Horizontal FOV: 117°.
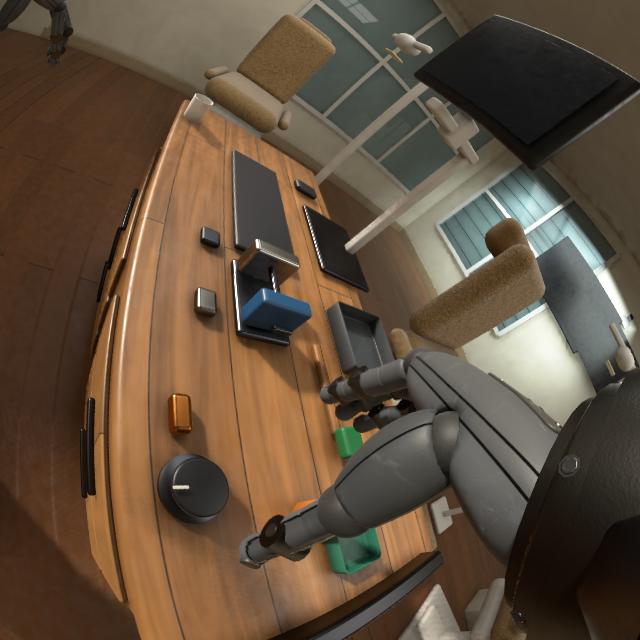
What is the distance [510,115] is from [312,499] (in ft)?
2.842

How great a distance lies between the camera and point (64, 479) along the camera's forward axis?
74.7 centimetres

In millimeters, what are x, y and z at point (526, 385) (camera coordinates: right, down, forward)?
(2844, 902, 3616)

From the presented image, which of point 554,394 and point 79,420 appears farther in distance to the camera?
point 554,394

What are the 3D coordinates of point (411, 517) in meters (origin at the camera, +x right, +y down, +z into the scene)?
(0.208, 0.449, 0.596)

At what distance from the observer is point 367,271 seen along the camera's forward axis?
355.3 cm

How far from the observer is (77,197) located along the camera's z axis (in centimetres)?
131.0

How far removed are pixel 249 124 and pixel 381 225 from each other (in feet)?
5.229

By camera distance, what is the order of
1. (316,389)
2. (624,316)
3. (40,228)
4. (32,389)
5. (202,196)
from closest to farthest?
(316,389) < (202,196) < (32,389) < (40,228) < (624,316)

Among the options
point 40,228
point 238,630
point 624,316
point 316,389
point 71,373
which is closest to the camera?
point 238,630

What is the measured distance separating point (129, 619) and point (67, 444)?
0.691 m

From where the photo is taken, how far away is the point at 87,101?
163.9 centimetres

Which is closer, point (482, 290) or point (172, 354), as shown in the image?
point (172, 354)

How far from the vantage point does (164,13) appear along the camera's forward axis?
1891 millimetres

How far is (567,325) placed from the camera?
10.561 feet

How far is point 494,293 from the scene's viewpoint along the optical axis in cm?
125.5

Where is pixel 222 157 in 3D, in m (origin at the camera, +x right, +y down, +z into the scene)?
(-0.294, -0.489, 0.828)

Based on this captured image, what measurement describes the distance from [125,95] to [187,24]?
1151 millimetres

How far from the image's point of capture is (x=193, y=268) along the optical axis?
544 millimetres

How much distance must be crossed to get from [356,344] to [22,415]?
1205 mm

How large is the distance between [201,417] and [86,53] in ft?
13.721

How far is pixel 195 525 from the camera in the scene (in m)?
0.316

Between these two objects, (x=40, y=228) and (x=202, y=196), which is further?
(x=40, y=228)
